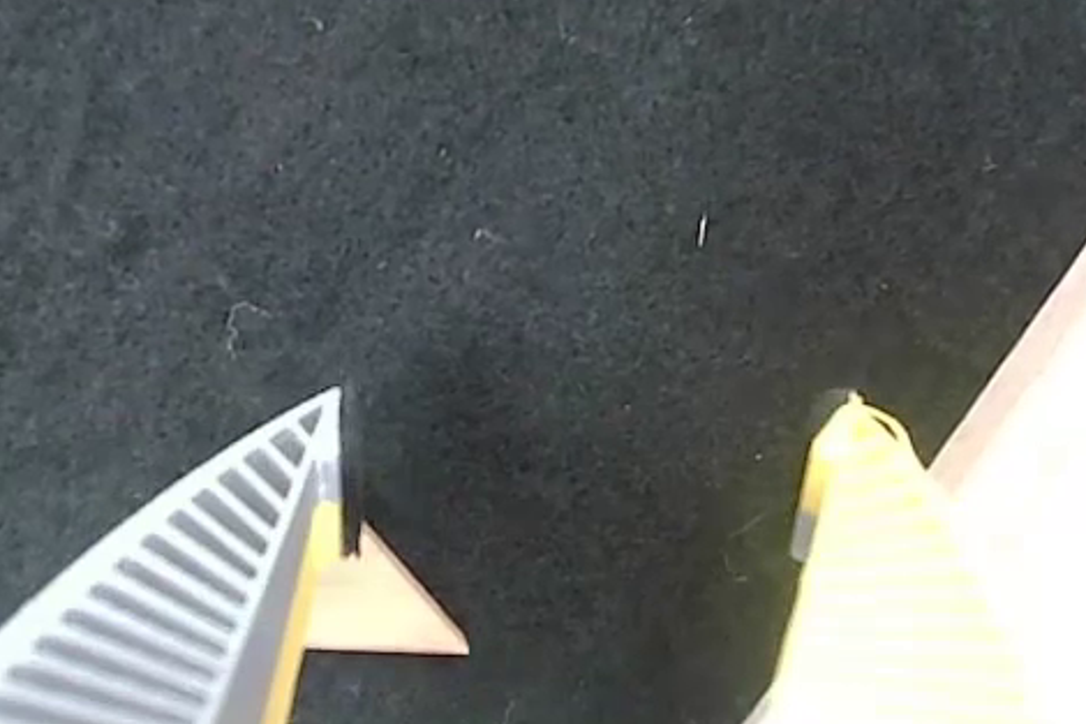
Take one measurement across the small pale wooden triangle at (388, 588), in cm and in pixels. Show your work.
True size ≈ 1.5 cm
Edge pixels: (386, 650), (390, 548)
Size in the image = √((390 - 386)² + (650 - 548)²) = 102 px
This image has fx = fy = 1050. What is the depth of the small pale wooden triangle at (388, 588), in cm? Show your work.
Distance = focal length · true size / size in the image = 1050 · 1.5 / 102 = 15.4 cm
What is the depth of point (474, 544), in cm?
15.0
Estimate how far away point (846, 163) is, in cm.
15.3
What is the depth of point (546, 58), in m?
0.148
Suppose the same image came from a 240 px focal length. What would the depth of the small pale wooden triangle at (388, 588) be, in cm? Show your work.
Distance = focal length · true size / size in the image = 240 · 1.5 / 102 = 3.5 cm
